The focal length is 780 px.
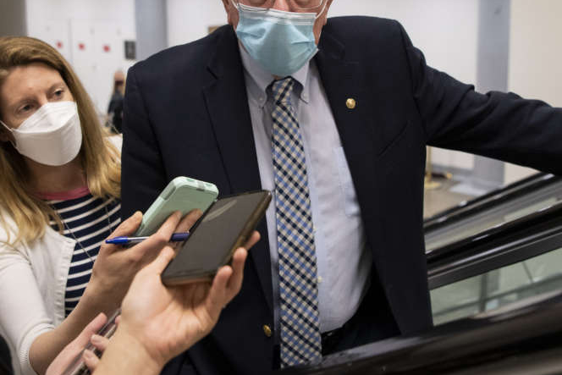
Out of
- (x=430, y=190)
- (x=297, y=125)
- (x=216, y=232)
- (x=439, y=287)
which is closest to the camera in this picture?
(x=216, y=232)

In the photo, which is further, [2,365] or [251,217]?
[2,365]

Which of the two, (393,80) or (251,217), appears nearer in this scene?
(251,217)

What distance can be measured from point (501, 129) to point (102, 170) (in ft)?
3.96

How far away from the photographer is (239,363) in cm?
191

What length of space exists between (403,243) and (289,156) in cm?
37

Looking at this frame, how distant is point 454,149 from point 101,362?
1361 mm

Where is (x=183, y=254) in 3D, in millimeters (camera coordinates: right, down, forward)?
(-160, 109, 1277)

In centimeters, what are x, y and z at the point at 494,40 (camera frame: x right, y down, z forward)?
(322, -222, 1165)

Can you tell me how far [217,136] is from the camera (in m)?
1.93

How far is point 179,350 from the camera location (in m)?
1.22

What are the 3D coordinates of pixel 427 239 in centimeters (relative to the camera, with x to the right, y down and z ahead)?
(68, 24, 362)

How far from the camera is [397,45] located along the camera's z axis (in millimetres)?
2036

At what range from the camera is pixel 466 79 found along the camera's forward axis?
12007mm

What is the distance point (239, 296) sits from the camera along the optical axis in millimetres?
1896

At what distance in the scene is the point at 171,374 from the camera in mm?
1949

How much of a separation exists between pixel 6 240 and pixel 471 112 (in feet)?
4.43

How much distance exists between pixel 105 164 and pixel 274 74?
76cm

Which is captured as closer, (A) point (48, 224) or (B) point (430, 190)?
(A) point (48, 224)

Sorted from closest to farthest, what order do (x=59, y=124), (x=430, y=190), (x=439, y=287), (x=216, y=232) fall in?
(x=216, y=232), (x=59, y=124), (x=439, y=287), (x=430, y=190)

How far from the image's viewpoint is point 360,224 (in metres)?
1.99

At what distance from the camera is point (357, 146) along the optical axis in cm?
195

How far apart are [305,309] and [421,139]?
0.54m
